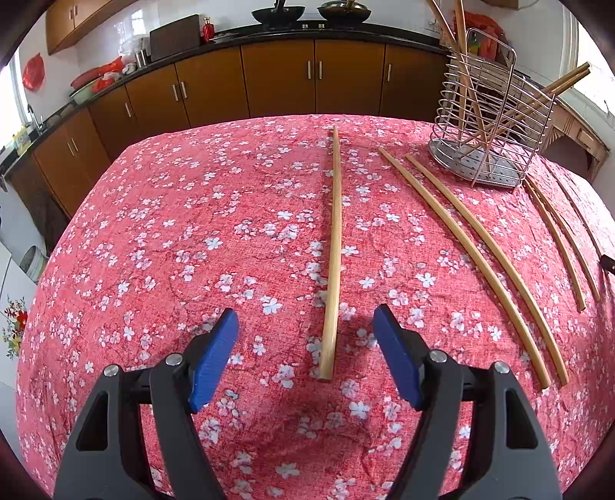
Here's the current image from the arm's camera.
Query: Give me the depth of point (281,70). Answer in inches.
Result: 37.5
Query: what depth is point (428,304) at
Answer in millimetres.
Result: 122
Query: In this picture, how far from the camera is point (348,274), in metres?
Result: 0.137
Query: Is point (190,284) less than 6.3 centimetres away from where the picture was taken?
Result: No.
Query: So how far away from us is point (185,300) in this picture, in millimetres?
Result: 126
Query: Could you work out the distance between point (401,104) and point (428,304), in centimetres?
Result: 139.9
